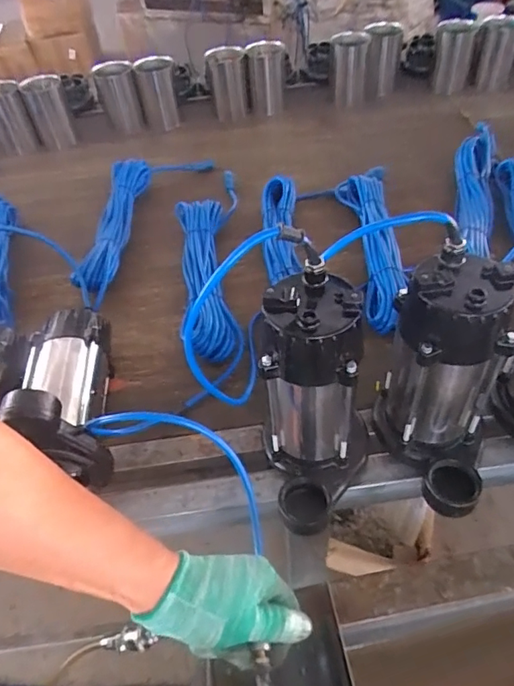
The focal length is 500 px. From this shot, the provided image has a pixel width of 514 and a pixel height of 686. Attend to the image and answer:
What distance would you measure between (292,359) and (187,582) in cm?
19.8

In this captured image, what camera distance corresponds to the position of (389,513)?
1.233 m

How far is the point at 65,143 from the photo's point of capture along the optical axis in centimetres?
120.9

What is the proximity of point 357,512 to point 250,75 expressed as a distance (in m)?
1.084

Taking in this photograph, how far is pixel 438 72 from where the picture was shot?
45.06 inches

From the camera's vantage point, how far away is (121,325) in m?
0.757

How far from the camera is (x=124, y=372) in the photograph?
70.2 cm

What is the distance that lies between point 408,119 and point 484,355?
0.843 m

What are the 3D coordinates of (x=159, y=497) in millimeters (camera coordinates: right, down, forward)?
(-111, 176, 565)

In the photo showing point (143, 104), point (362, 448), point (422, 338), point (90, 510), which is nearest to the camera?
point (90, 510)

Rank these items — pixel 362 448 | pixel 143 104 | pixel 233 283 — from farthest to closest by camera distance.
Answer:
pixel 143 104
pixel 233 283
pixel 362 448

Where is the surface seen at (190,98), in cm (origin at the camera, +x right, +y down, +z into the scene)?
(-16.9, -62.4, 126.4)

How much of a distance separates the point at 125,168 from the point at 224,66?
1.190 ft

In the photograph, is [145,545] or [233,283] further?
[233,283]

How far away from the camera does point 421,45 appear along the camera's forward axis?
1.193 metres

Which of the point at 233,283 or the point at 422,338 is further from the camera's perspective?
the point at 233,283

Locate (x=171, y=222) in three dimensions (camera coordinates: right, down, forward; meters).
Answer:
(-0.161, -0.227, 0.932)

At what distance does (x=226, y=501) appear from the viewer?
1.845ft

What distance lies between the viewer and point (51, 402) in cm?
49.0

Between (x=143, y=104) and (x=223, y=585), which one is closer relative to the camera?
(x=223, y=585)

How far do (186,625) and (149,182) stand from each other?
2.748ft

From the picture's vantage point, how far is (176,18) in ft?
6.452

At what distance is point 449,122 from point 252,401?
80.0cm
